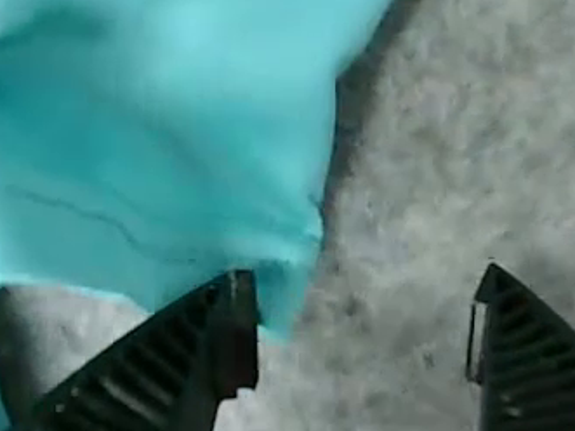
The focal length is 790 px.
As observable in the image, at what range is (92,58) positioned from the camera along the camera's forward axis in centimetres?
12.5

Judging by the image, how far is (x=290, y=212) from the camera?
13.1 centimetres

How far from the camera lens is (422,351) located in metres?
0.145

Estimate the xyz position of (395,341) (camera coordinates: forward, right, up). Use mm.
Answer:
(145, 19, -23)

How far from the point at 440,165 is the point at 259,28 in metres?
0.040

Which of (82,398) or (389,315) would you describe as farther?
(389,315)

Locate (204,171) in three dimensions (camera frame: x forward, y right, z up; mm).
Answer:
(129, -14, 7)

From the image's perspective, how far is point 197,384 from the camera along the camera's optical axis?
0.110 metres

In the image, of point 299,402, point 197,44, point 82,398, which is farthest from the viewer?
point 299,402

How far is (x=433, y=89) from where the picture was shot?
133 mm

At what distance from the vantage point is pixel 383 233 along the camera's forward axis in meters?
0.139

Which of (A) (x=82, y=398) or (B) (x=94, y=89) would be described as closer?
(A) (x=82, y=398)

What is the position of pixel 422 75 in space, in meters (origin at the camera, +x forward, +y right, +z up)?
(0.133, 0.023, 0.024)

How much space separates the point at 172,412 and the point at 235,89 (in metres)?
0.051

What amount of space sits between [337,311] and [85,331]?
4.8 cm

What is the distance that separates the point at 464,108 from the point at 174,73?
1.94 inches

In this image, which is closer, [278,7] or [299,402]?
[278,7]

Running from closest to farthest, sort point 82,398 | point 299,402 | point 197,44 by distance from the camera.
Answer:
point 82,398, point 197,44, point 299,402

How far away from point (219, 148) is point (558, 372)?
60 millimetres

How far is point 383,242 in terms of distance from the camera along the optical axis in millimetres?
140

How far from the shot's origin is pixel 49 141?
0.127 meters

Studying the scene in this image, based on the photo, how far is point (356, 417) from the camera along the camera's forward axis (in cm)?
14.9

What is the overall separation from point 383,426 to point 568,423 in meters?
0.059
